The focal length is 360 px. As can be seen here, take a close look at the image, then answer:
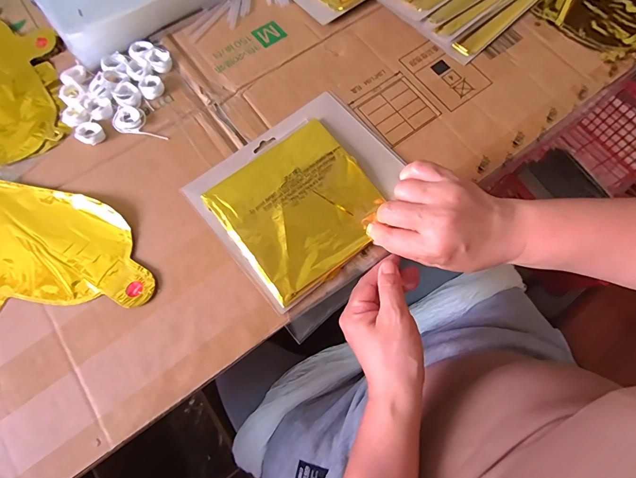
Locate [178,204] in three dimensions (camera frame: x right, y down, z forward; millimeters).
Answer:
(-140, -35, 356)

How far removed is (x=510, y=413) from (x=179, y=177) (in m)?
0.369

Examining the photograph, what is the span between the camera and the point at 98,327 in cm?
32.4

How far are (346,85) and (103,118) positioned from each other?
0.275m

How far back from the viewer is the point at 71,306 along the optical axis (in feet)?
1.082

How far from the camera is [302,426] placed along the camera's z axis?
43.6 centimetres

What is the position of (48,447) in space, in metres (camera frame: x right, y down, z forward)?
(-0.225, 0.174, 0.297)

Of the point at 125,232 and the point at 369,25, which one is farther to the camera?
the point at 369,25

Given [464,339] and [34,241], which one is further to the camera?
[464,339]

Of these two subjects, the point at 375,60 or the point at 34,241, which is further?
the point at 375,60

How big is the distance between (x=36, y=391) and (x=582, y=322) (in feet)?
2.440

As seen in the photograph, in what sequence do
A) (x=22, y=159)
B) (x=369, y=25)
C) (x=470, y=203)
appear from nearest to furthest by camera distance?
(x=470, y=203) < (x=22, y=159) < (x=369, y=25)

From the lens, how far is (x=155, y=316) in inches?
12.74

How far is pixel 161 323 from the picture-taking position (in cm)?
32.1

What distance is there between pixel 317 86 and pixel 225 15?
164 millimetres

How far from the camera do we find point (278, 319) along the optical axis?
1.067 ft

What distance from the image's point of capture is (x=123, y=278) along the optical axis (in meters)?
0.334

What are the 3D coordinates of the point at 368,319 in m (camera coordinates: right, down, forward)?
(0.044, 0.070, 0.309)

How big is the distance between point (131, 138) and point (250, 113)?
0.434 ft

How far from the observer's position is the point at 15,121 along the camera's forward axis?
1.307 ft

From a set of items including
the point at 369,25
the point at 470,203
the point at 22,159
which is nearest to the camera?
the point at 470,203

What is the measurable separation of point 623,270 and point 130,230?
1.416 ft

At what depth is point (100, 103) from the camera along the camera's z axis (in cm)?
39.7
